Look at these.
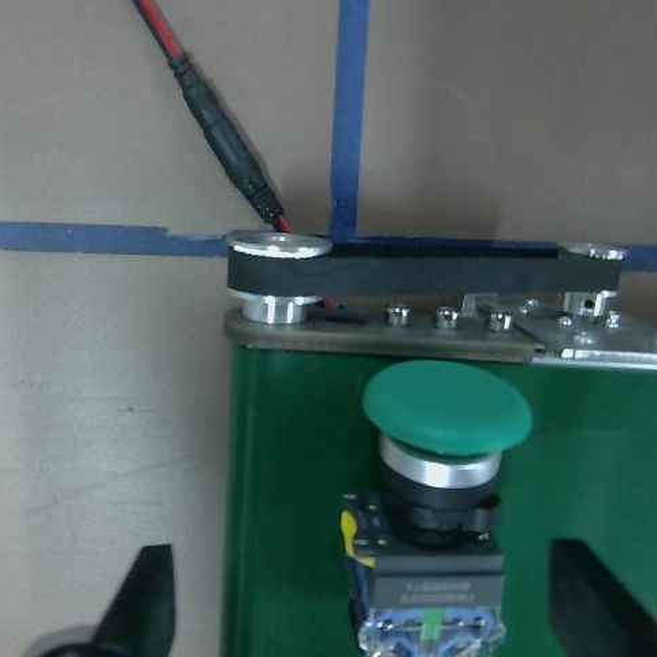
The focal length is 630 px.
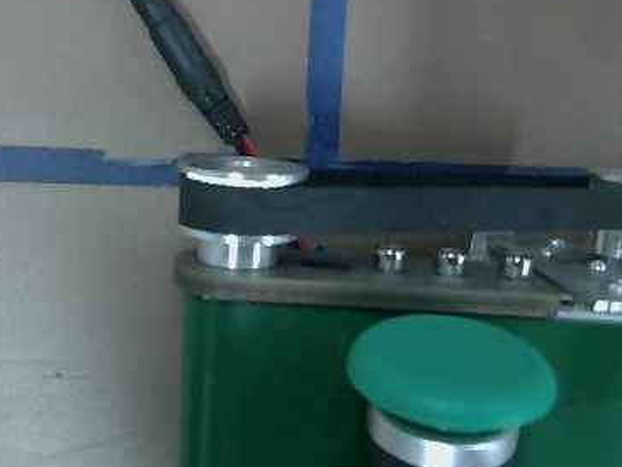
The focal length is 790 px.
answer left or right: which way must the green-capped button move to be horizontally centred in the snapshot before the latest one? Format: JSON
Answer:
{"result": "left"}
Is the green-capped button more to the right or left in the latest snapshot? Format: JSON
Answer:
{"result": "right"}
